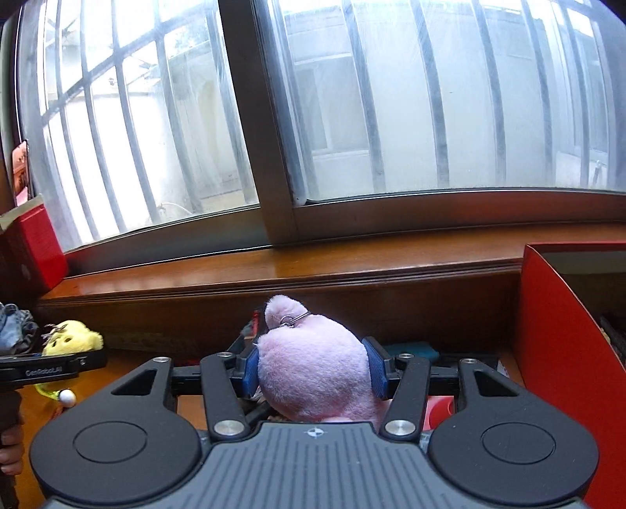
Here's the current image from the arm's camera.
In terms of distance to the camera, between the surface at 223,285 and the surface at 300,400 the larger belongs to the surface at 223,285.
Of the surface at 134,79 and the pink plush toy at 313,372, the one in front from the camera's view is the pink plush toy at 313,372.
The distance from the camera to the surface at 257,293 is 28.7 cm.
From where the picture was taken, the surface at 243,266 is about 34.7 cm away.
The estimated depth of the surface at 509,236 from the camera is 29.2 cm.
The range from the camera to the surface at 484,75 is 33.6 cm.
